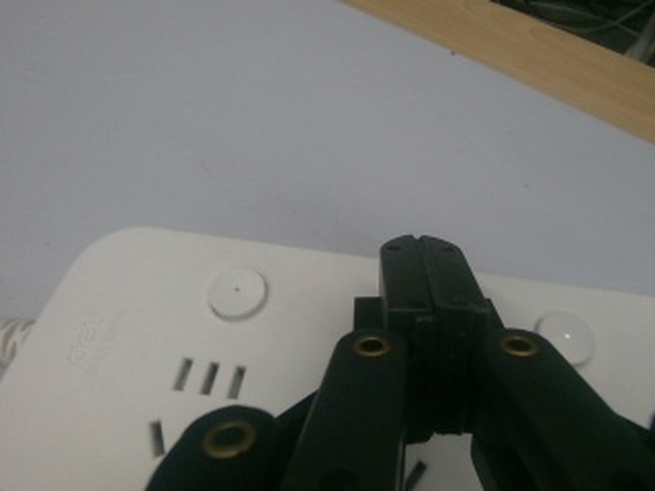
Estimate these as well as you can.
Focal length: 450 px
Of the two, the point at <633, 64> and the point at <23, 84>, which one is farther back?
Probably the point at <633, 64>.
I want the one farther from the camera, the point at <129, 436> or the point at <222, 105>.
The more distant is the point at <222, 105>.
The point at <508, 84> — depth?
214 millimetres.
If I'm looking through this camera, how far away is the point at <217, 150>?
192 millimetres, roughly.
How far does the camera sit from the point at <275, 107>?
Depth: 207 millimetres.
